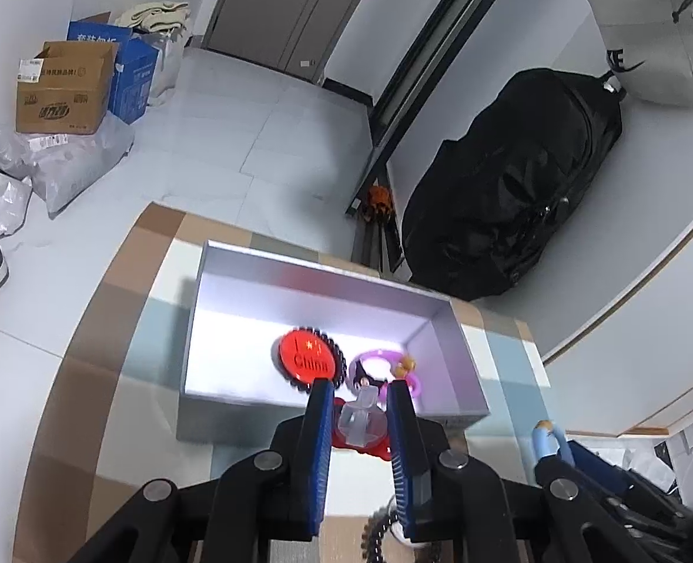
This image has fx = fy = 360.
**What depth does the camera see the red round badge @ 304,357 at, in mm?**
231 millimeters

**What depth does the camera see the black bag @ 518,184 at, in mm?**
453 millimeters

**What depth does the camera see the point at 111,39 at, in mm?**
722 millimeters

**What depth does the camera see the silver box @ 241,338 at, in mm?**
234 millimeters

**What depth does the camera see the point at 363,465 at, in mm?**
211 millimeters

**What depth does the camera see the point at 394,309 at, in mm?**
265 millimeters

